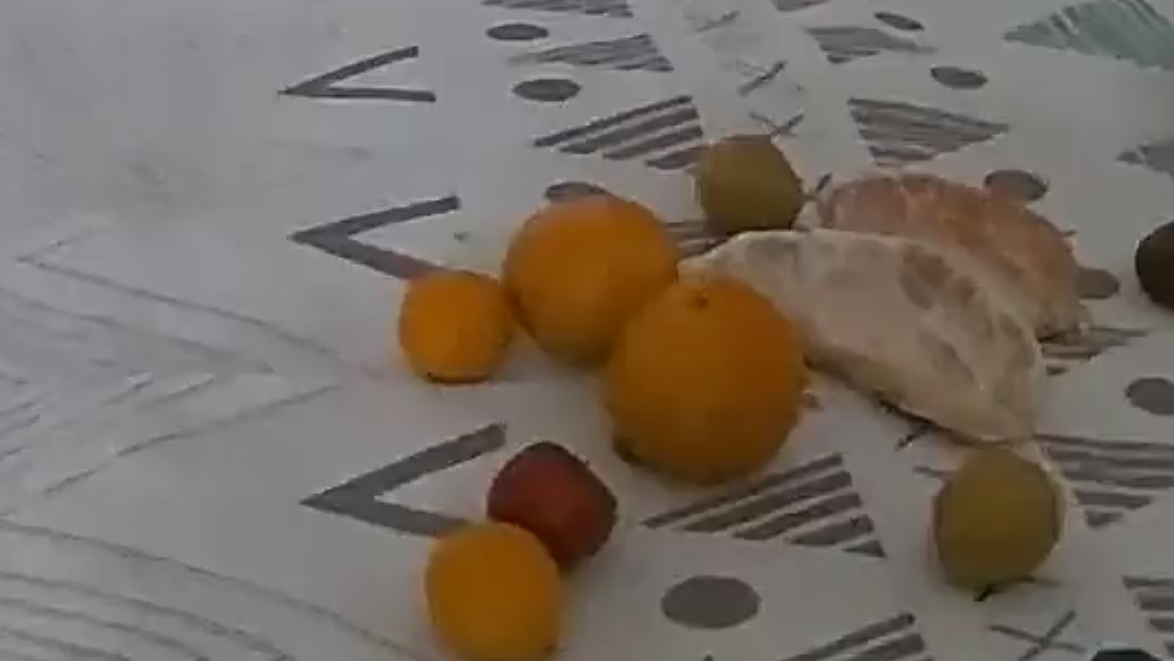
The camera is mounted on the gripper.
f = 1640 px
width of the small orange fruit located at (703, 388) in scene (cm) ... 3.9
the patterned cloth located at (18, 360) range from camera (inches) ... 13.5
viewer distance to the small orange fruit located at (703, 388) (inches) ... 12.6
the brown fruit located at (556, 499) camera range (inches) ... 11.8
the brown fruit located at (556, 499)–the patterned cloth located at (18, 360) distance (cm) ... 12.5
